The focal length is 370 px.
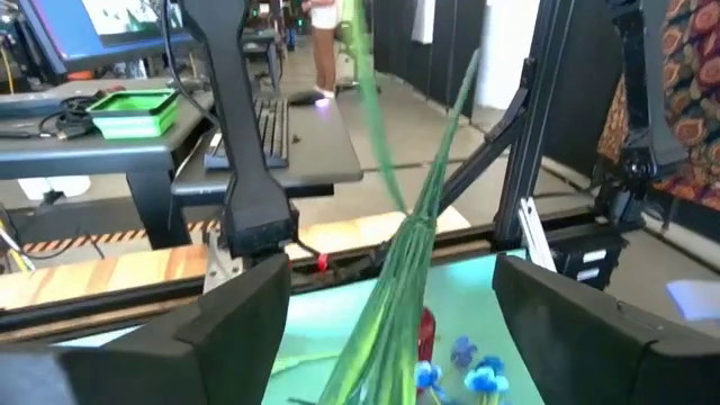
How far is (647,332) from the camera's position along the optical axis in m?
0.06

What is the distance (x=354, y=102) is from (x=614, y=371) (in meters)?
4.40

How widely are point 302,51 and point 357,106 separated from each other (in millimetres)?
1279

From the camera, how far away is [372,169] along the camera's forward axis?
275.4cm

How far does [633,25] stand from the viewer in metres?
0.50

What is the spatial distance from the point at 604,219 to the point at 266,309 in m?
0.71

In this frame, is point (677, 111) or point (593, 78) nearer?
point (677, 111)

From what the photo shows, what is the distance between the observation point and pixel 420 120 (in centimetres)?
375.0

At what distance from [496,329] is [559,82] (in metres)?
0.31

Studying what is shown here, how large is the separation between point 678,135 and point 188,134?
210.5 cm

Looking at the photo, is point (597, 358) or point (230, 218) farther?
point (230, 218)

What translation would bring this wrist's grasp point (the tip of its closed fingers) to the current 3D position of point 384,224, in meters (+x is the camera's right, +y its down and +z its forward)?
(0.026, 0.013, 0.528)

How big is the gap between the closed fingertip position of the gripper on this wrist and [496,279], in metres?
0.03

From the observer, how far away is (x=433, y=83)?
4167 millimetres

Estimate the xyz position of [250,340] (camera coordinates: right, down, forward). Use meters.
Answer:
(-0.024, 0.028, 0.077)

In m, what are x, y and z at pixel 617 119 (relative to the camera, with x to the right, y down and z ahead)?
(1.455, -0.493, 2.066)

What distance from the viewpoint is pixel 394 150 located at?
3096 millimetres

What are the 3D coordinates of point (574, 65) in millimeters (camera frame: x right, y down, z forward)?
(1446, -960, 2473)

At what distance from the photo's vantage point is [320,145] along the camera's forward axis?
807 millimetres

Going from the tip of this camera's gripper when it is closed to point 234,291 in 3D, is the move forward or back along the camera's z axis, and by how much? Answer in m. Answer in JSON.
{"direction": "back", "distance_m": 0.031}

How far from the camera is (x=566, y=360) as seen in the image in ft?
0.25

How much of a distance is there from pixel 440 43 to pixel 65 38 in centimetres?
388.6

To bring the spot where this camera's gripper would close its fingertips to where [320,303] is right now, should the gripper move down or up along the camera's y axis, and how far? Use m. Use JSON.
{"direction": "down", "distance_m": 0.101}

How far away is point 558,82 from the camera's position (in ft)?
1.42

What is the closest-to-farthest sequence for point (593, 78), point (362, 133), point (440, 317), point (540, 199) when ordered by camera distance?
point (440, 317) → point (540, 199) → point (593, 78) → point (362, 133)

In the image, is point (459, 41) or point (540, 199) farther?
point (459, 41)

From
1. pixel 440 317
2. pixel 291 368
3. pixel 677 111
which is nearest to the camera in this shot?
pixel 291 368
